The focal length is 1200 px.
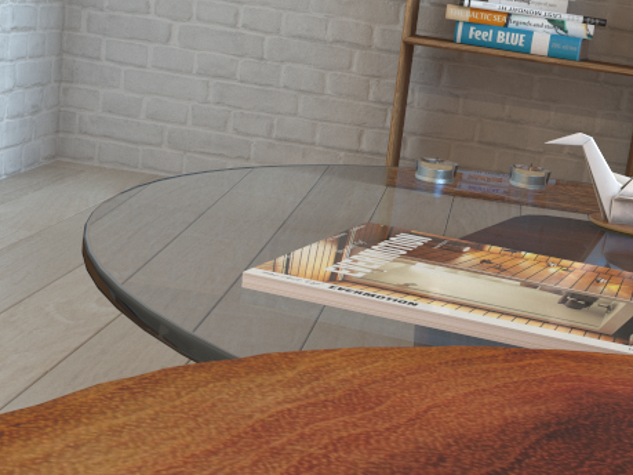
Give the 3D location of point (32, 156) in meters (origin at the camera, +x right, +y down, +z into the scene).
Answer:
(-0.79, -0.22, 3.50)

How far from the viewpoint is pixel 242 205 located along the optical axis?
43.2 inches

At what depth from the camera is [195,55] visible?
3582mm

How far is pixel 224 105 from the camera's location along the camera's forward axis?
3.60 metres

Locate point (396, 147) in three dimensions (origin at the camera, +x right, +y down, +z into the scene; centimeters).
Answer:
(22, -24, 329)

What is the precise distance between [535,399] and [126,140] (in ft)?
10.5

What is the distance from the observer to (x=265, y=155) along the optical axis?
11.8 feet

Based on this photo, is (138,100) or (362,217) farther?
(138,100)

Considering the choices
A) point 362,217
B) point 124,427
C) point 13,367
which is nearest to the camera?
point 124,427

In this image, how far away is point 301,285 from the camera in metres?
0.79

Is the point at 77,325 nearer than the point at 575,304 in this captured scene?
No

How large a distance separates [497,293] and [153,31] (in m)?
2.89

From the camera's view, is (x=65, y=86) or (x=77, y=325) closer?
(x=77, y=325)

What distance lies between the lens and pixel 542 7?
3.15m

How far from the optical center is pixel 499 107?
3.47 meters

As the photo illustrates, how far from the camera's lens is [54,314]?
2136 mm

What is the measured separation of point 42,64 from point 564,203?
7.94 feet

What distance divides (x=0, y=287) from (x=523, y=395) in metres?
1.85

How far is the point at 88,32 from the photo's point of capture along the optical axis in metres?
3.62

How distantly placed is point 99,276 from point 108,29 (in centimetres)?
290

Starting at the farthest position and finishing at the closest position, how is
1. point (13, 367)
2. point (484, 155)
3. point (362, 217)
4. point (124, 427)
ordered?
point (484, 155)
point (13, 367)
point (362, 217)
point (124, 427)

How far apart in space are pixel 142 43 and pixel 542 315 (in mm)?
2952

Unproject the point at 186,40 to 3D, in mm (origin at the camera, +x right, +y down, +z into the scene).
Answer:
(-367, -559, 3577)
